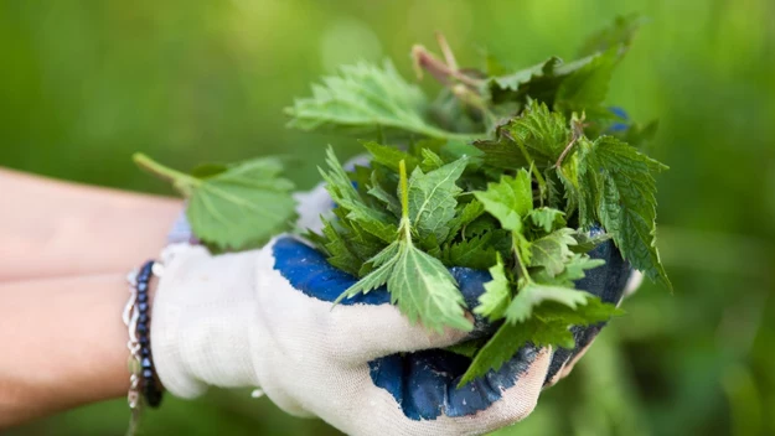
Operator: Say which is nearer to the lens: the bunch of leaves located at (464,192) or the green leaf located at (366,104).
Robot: the bunch of leaves
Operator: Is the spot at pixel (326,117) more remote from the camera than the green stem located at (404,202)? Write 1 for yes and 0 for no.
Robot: 1
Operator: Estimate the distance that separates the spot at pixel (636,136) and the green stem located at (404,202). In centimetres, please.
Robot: Roughly 18.2 centimetres.
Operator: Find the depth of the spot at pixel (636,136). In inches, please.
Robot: I'd say 26.1 inches.
